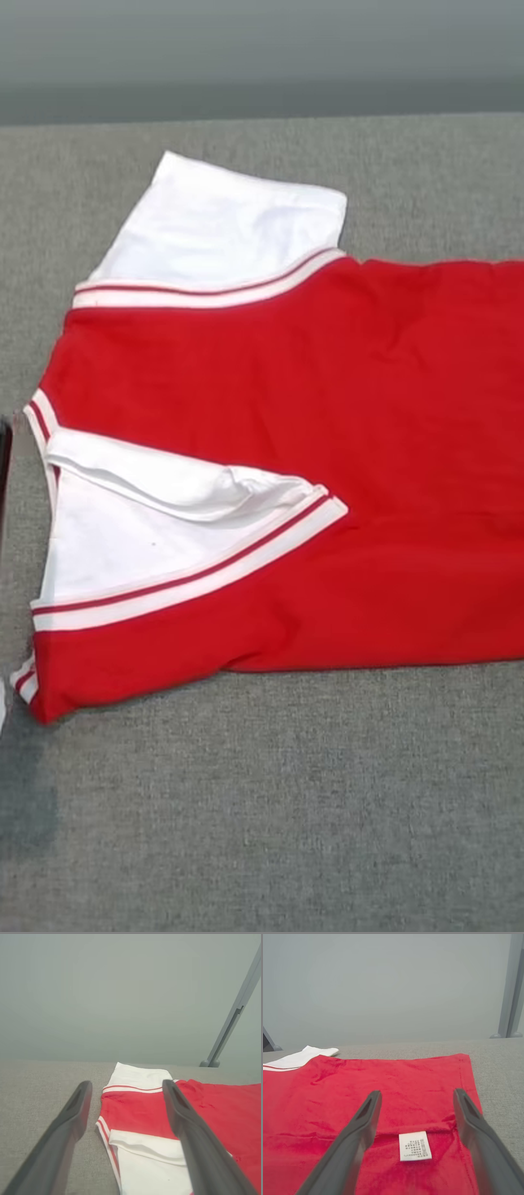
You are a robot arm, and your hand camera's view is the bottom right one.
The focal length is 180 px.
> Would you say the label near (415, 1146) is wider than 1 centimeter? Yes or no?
Yes
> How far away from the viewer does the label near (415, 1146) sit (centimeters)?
16.4 centimeters
